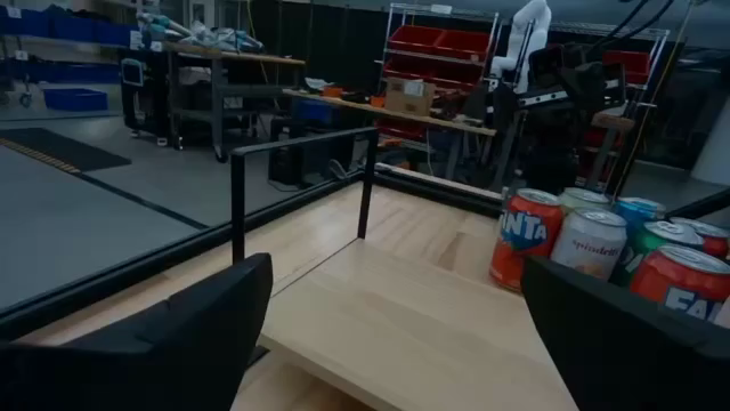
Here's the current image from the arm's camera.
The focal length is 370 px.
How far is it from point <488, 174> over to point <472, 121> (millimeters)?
around 598 millimeters
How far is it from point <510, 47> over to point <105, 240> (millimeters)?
around 2610 millimeters
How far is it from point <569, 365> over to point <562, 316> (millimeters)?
around 11 millimeters
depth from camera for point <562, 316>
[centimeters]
around 8.9 centimeters
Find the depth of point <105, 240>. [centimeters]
around 196.9 centimeters
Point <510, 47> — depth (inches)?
around 90.4 inches
